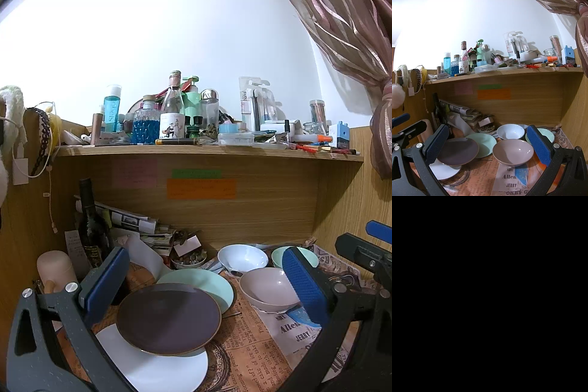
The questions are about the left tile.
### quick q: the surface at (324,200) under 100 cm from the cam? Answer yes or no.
yes

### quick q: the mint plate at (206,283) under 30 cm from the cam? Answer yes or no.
no

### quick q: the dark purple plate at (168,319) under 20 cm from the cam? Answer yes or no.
no

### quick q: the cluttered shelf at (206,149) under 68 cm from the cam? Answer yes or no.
yes

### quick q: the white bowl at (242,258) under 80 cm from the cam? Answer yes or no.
yes

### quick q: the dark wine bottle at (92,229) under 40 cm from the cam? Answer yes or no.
yes

